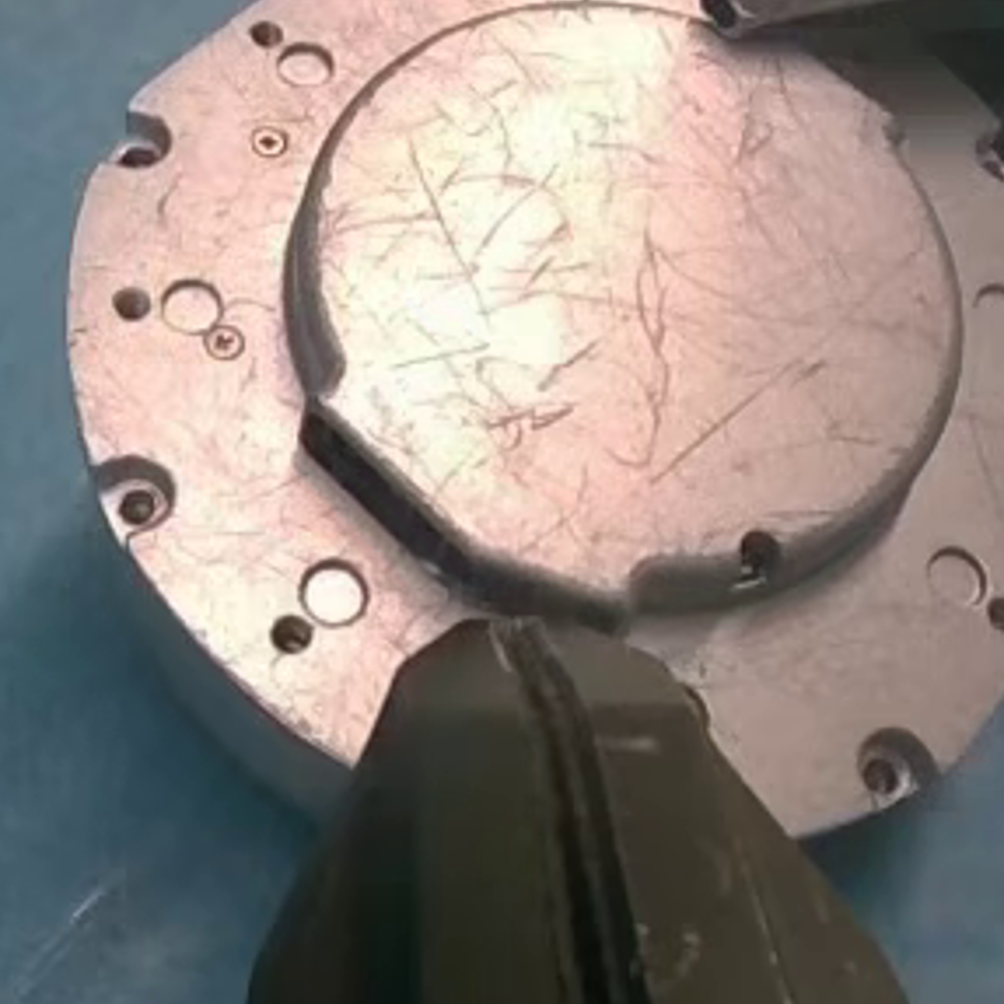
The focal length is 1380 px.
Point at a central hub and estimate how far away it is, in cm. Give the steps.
Location: (624, 341)
Edge pixels: (293, 252), (955, 368)
Apparent span = √((955 − 293)² + (368 − 252)²) = 672 px
Physical span ≈ 5.9 cm
Depth = focal length × physical span / apparent span = 1380 × 5.9 / 672 = 12.1 cm
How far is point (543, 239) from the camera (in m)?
0.122
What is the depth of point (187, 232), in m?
0.124
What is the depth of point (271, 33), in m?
0.136
